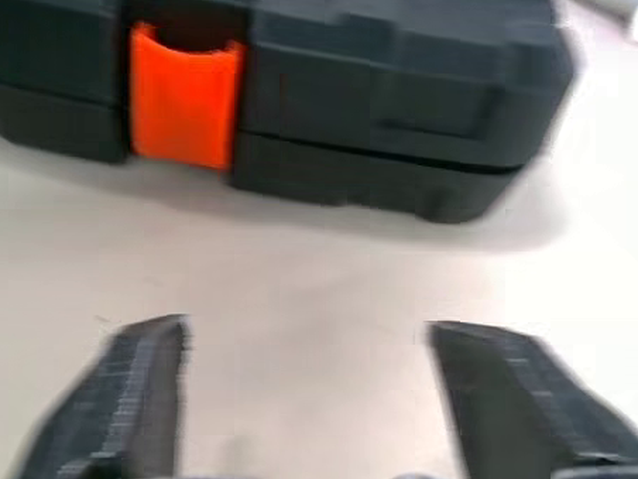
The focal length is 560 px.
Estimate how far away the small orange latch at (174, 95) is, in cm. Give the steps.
True size ≈ 3.1 cm
Endpoints: (130, 90), (236, 103)
Size in pixels = √((236 − 130)² + (103 − 90)²) = 107 px
Distance = focal length × true size ÷ size in pixels = 560 × 3.1 ÷ 107 = 16.2 cm
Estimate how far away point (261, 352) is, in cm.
14.7
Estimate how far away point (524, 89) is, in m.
0.16
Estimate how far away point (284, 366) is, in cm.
14.5
